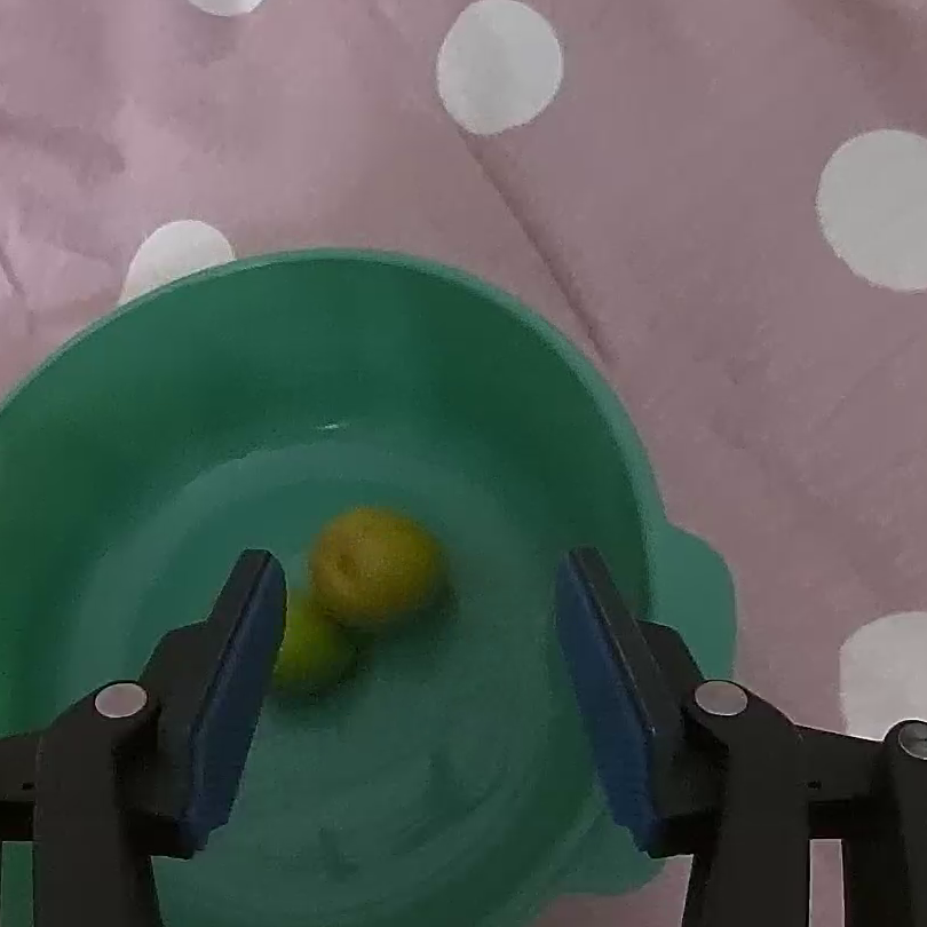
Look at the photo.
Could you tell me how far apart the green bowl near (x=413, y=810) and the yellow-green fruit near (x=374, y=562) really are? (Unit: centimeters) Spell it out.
seven centimetres
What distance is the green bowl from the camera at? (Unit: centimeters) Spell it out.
seventeen centimetres
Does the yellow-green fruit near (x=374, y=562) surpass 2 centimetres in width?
yes
